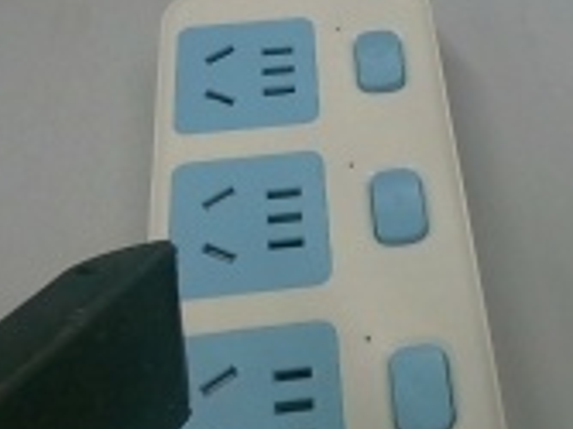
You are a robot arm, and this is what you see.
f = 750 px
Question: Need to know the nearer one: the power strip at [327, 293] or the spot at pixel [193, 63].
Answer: The power strip at [327, 293]

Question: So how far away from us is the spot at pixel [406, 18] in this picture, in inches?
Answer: 7.5 in

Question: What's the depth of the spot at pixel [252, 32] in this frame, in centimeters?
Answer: 19.5 cm

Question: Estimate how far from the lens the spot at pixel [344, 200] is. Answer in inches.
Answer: 6.6 in

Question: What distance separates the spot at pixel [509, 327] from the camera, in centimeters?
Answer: 17.6 cm

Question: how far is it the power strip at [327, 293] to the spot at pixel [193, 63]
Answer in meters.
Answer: 0.071 m

